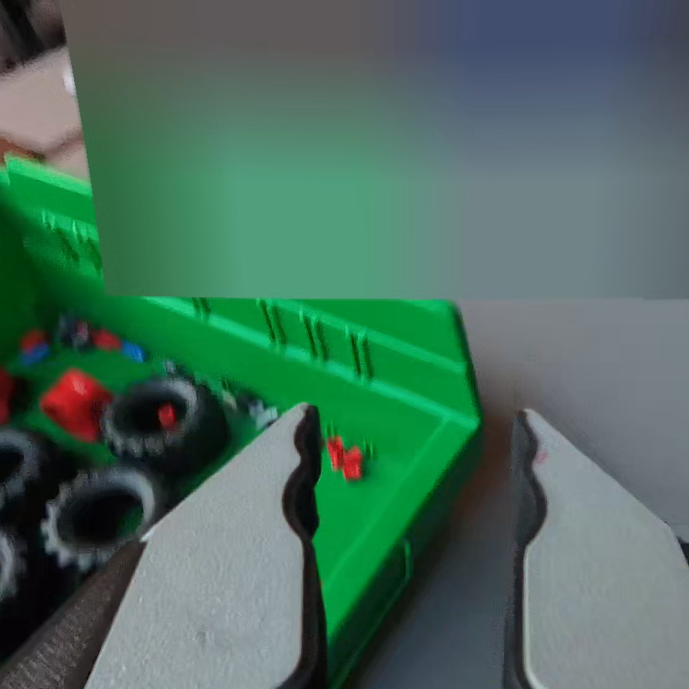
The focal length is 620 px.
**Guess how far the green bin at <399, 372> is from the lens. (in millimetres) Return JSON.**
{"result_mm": 251}

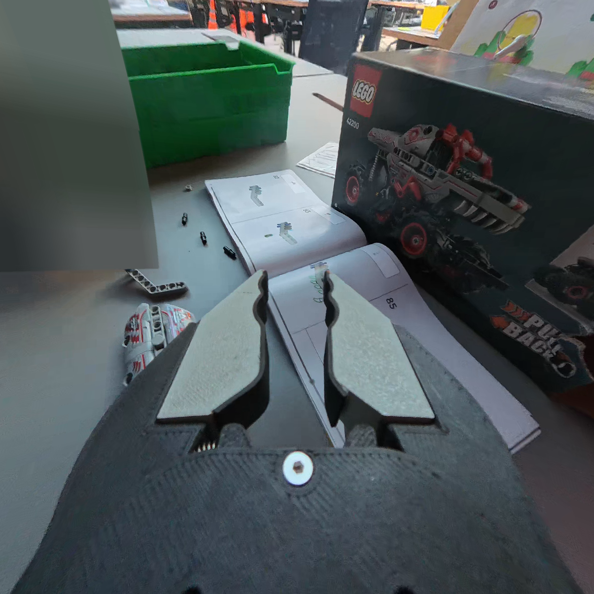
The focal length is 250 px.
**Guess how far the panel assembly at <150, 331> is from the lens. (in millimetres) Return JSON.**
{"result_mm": 185}

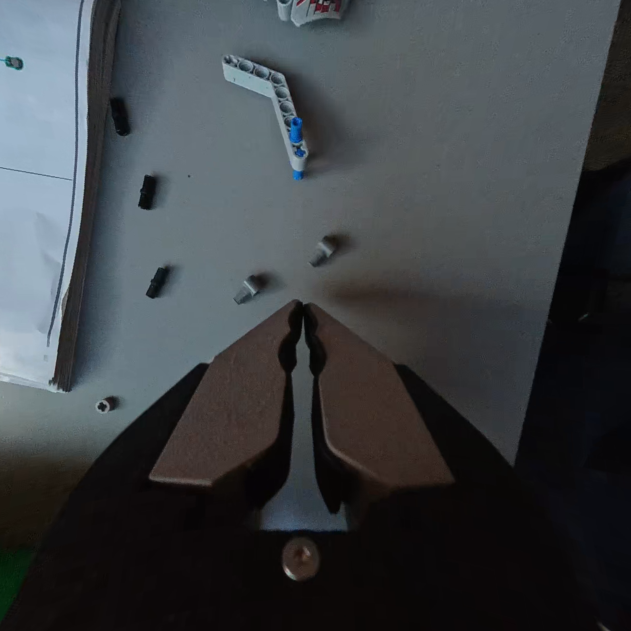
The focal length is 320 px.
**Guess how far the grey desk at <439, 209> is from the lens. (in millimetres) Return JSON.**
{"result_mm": 166}

